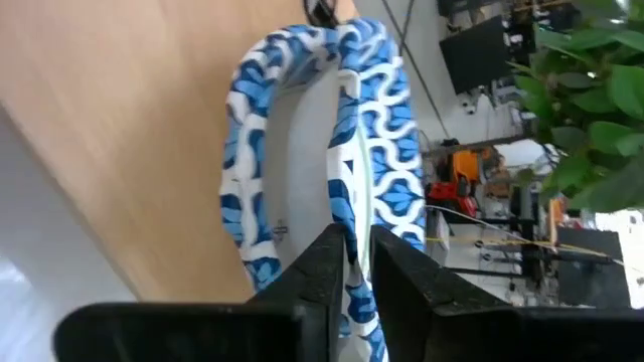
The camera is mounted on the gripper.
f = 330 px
**Question:** So how far away from us is point (94, 142) in this picture?
[a] 131 millimetres
[b] 80 millimetres
**Answer:** a

**Question:** So how far away from us is point (376, 230) in this picture?
[a] 98 millimetres
[b] 360 millimetres
[c] 188 millimetres
**Answer:** a

**Question:** So how far away from us is point (490, 89) in this picture?
[a] 3272 millimetres
[b] 5029 millimetres
**Answer:** a

